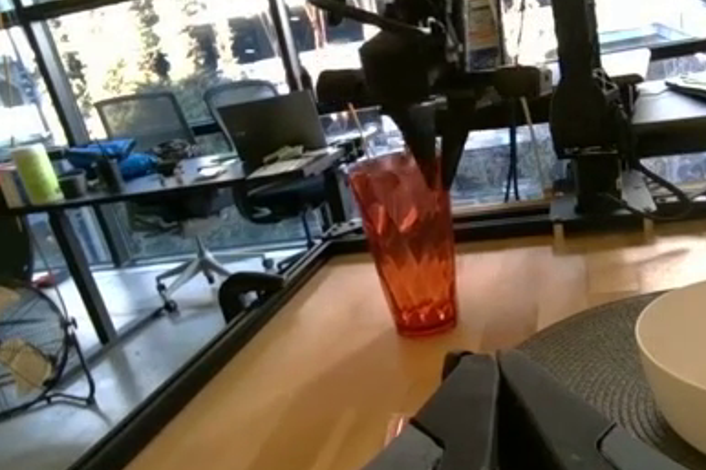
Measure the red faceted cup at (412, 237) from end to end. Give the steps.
Real size ≈ 16.4 cm
Edges: (389, 155), (439, 331)
Size in pixels = √((439 − 389)² + (331 − 155)²) = 183 px
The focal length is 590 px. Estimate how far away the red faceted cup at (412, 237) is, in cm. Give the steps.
Depth = focal length × real size ÷ size in pixels = 590 × 16.4 ÷ 183 = 52.9 cm
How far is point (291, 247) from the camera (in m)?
3.45
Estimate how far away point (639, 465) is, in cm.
6.4
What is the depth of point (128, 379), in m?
2.42
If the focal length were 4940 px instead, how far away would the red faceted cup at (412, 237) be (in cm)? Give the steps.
Depth = focal length × real size ÷ size in pixels = 4940 × 16.4 ÷ 183 = 442.7 cm
